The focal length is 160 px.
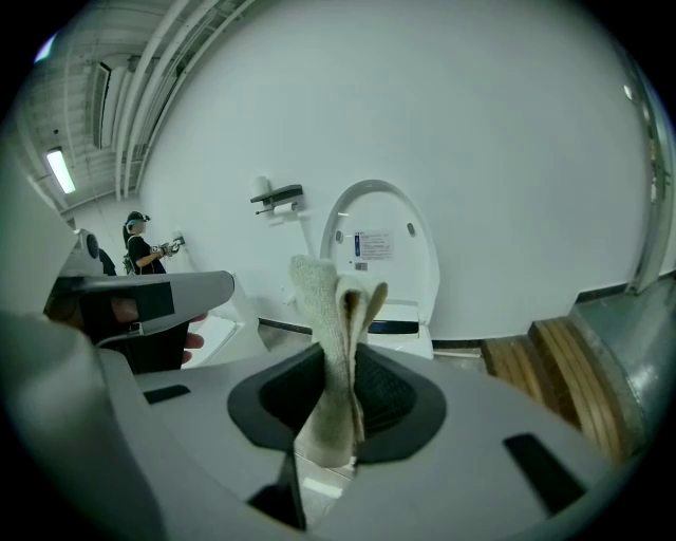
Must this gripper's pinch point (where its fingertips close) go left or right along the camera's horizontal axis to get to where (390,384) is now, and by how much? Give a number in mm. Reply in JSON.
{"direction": "right", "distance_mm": 33}

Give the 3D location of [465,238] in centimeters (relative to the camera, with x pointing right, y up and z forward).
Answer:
(55.1, 13.1, 58.4)

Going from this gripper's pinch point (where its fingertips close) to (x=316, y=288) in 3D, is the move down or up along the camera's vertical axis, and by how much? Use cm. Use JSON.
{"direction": "up", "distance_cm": 3.9}

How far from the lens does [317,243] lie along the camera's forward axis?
2.804 feet

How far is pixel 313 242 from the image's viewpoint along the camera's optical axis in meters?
0.860

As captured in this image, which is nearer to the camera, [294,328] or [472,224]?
[472,224]

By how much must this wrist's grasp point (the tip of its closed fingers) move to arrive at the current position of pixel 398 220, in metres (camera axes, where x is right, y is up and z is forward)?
(0.215, 0.220, 0.418)

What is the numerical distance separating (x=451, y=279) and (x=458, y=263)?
0.289 ft

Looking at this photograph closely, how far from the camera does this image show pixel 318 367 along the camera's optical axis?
0.292 feet

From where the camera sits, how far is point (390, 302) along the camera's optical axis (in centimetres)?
61.6

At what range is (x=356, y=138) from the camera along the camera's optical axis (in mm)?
559

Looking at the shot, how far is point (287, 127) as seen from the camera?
0.610m

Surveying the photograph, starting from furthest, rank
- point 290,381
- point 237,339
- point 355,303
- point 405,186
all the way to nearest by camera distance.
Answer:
1. point 237,339
2. point 405,186
3. point 355,303
4. point 290,381

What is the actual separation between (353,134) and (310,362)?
77.8cm

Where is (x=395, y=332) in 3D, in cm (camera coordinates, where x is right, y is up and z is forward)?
(20.5, -23.3, 53.8)

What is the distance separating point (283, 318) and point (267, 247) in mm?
649

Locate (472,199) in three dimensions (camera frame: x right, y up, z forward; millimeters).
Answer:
(544, 281, 507)

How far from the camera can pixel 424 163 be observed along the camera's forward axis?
0.520 m

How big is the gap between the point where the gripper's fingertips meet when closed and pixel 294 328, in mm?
1341

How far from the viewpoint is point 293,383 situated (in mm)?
68

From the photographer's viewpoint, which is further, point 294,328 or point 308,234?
point 294,328

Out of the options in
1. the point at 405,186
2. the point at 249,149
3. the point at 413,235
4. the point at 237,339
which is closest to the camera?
the point at 413,235

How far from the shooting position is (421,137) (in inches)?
18.75

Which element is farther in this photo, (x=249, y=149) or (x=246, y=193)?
(x=246, y=193)

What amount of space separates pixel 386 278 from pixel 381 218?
0.730 ft

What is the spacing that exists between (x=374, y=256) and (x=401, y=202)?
0.708ft

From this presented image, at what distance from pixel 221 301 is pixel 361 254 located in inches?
20.68
